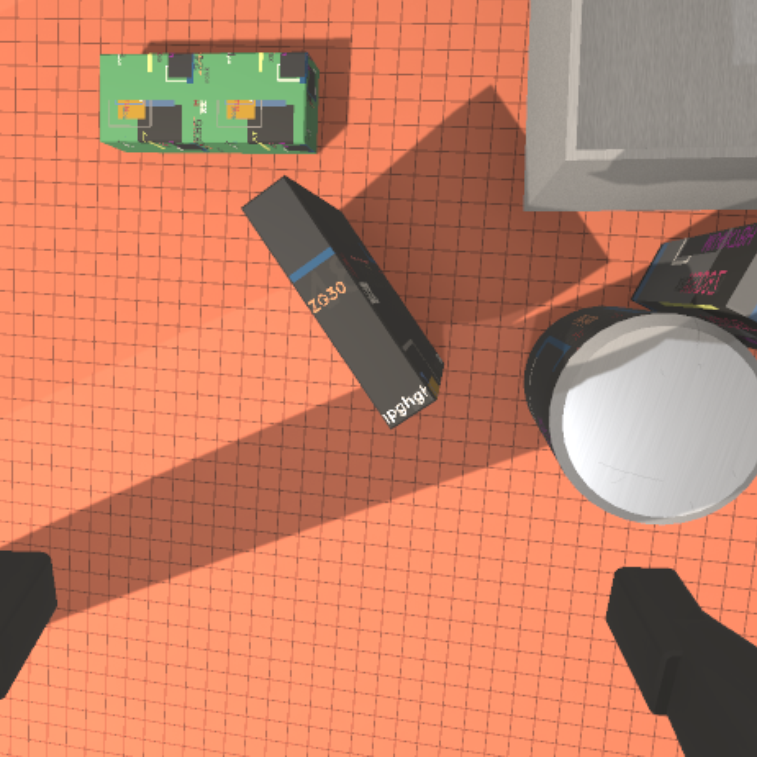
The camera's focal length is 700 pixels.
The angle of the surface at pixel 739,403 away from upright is 90°.
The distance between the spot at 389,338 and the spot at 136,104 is 0.19 meters.
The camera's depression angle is 80°.
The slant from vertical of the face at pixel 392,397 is 90°.
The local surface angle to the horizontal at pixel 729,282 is 89°.
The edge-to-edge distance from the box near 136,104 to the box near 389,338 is 0.03 meters.
